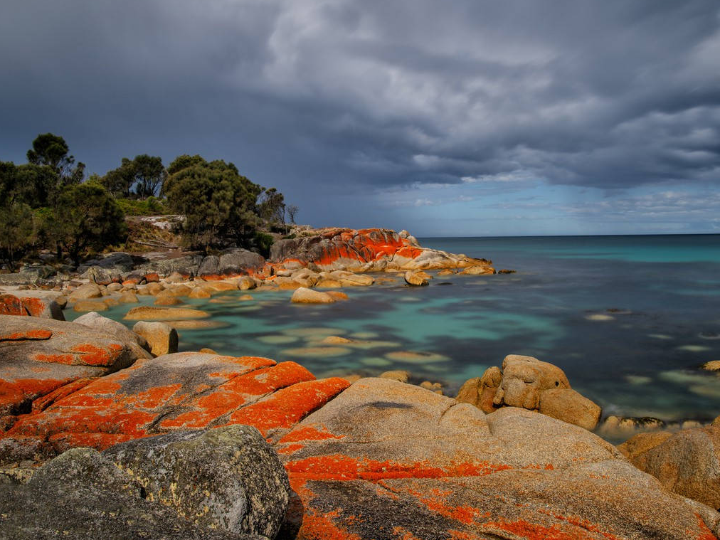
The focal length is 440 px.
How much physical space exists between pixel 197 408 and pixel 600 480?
20.1ft

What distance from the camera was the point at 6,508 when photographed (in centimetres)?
316

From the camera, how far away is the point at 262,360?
9782 millimetres

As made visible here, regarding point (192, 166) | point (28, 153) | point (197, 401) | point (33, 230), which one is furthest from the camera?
point (28, 153)

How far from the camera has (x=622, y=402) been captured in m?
14.0

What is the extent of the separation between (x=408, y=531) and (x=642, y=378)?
15.8 m

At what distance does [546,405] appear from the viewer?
11.8 m

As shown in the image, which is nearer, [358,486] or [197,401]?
[358,486]

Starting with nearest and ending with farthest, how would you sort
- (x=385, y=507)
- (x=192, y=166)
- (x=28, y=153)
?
(x=385, y=507)
(x=192, y=166)
(x=28, y=153)

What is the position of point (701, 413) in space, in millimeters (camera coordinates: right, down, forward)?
(10341, 4359, 12702)

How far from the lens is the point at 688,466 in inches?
276

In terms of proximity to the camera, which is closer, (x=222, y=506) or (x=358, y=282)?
(x=222, y=506)

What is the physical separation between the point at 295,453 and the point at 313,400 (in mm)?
1954

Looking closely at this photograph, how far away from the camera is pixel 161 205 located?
7289 centimetres

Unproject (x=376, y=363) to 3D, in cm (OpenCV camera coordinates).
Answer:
(73, 382, 1814)

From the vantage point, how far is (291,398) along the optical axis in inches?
316

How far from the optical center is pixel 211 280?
44.1m

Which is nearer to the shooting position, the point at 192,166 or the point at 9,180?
the point at 9,180

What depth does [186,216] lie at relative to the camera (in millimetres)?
52457

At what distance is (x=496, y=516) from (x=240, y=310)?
2814cm

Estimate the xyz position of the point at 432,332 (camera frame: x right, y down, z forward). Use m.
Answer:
(4.17, 3.54, 24.71)

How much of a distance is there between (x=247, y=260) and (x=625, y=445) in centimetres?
4427

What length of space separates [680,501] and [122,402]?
27.0 ft
